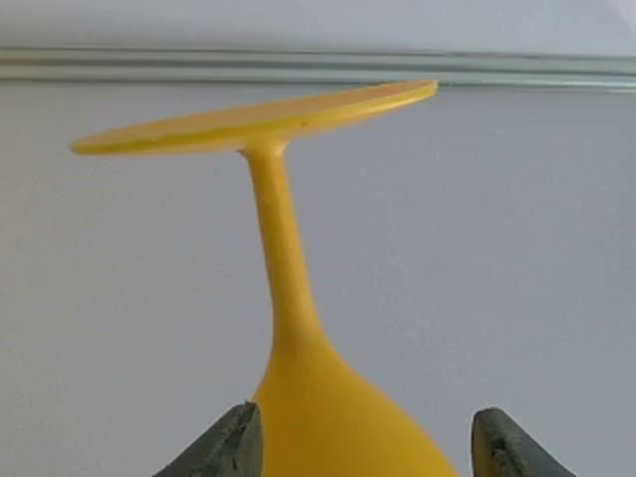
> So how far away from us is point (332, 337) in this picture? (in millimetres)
870 millimetres
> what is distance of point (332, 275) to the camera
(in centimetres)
88.5 centimetres
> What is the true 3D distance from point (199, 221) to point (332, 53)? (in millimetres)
244 millimetres
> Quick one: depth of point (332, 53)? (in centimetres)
92.0 centimetres
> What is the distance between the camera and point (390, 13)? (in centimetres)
84.2 centimetres
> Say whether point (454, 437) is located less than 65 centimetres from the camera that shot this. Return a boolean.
false
